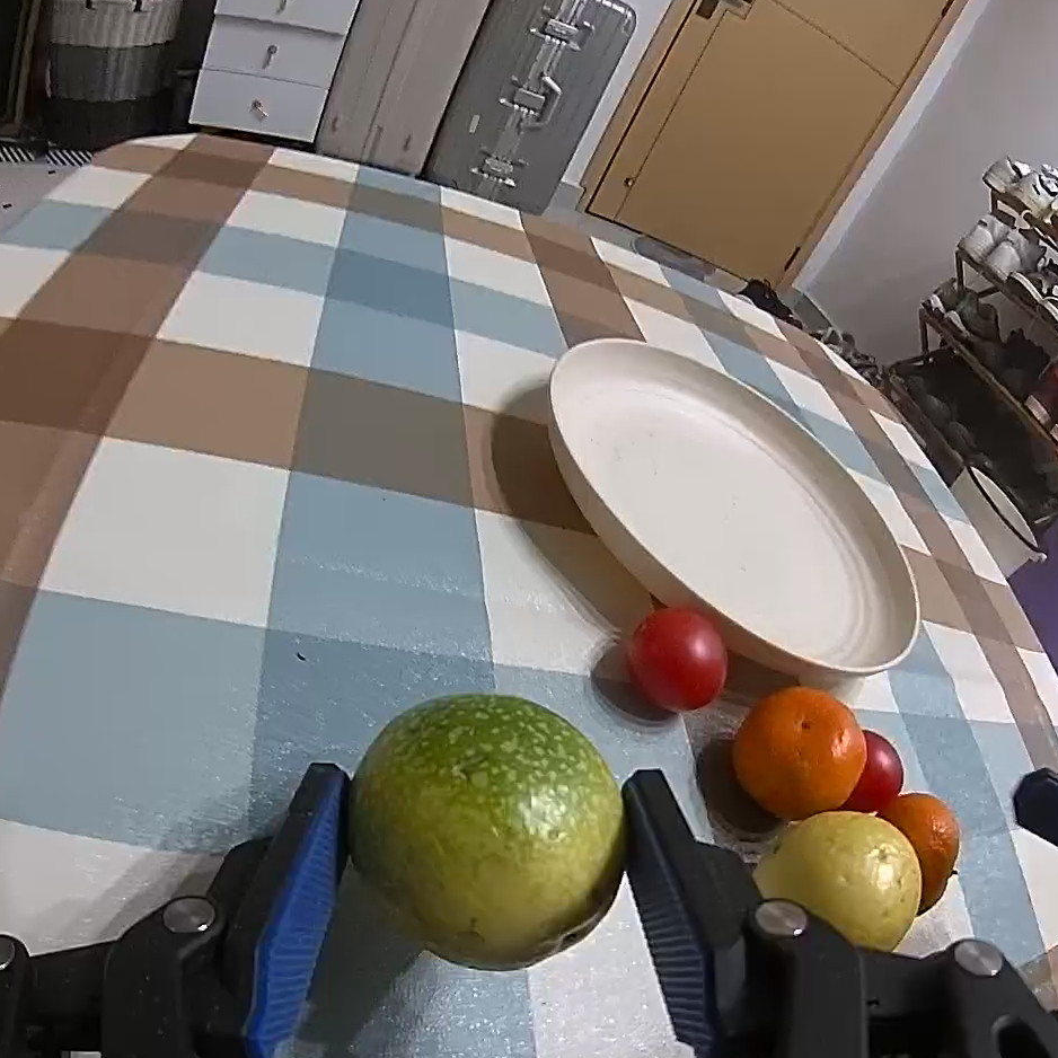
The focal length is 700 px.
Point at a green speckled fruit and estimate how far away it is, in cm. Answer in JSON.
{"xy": [488, 810], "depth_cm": 10.2}
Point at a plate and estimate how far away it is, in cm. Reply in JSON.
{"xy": [688, 474], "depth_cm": 30.8}
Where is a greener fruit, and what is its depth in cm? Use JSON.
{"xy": [845, 865], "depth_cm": 14.6}
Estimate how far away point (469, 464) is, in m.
0.257
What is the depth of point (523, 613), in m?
0.220
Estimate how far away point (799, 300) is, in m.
2.335
